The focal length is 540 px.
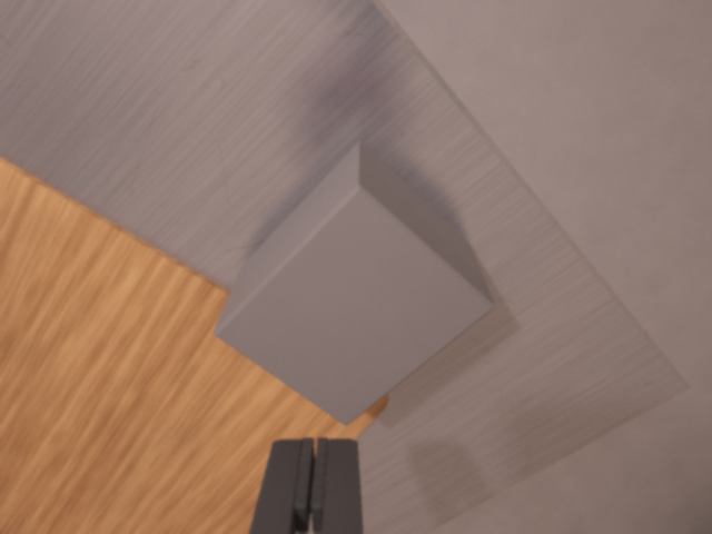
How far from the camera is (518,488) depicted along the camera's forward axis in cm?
132.6

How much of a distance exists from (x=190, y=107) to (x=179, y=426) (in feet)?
0.46

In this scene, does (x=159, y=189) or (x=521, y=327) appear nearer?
(x=159, y=189)

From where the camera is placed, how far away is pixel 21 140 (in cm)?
18.0

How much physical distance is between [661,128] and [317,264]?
3.135 feet

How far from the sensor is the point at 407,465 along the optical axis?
24.9 centimetres

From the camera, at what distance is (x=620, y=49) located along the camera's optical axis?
853 millimetres

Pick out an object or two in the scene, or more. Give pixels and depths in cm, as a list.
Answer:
- block (354, 289): 15.3 cm

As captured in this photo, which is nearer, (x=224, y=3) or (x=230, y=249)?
(x=224, y=3)

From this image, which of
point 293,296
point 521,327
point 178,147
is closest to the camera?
point 293,296

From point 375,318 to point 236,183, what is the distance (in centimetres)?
7.1

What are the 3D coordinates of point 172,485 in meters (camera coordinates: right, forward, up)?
(-0.087, 0.254, -0.103)

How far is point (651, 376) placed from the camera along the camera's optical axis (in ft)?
0.73

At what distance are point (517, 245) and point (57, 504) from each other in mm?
247

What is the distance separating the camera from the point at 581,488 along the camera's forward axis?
4.342 feet

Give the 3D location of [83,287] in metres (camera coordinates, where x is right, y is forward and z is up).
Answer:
(-0.103, 0.204, -0.008)

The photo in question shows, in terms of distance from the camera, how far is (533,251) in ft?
0.65

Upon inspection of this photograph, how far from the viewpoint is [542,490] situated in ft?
4.35
